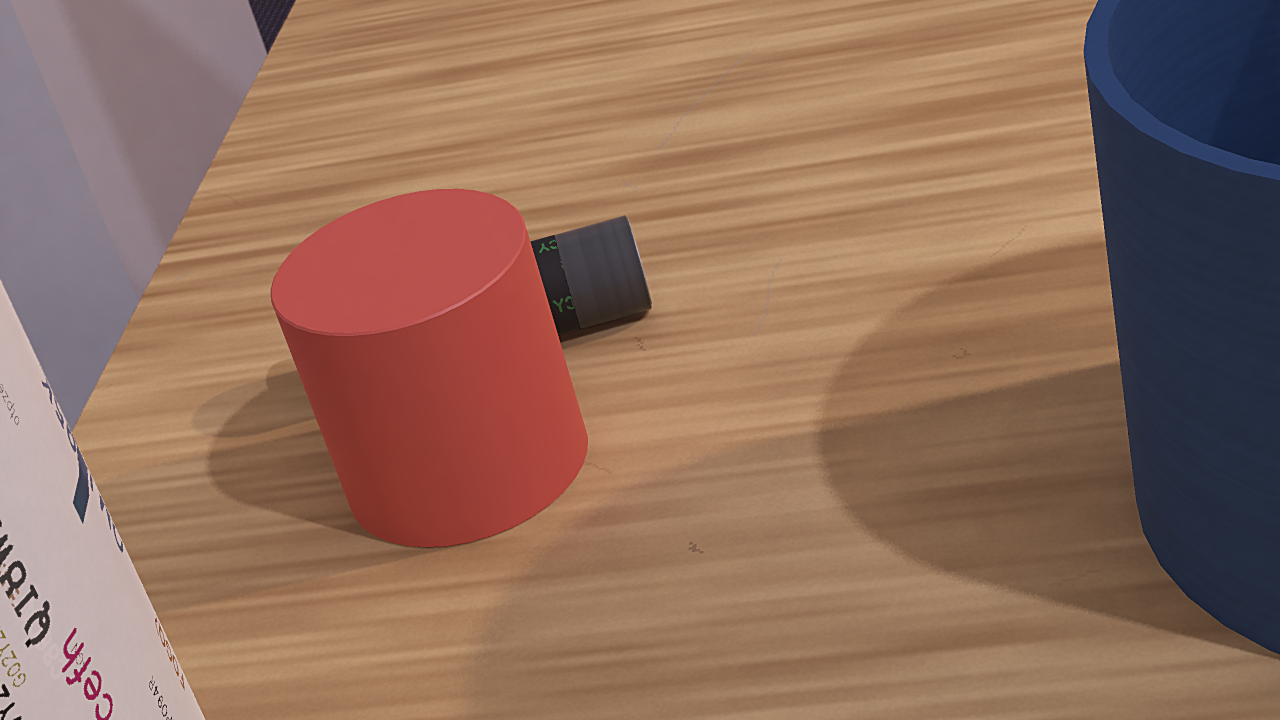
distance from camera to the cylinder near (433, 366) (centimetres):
33
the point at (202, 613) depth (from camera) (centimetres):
35
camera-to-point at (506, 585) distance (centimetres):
34
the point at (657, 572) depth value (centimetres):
33
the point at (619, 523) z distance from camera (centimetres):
34
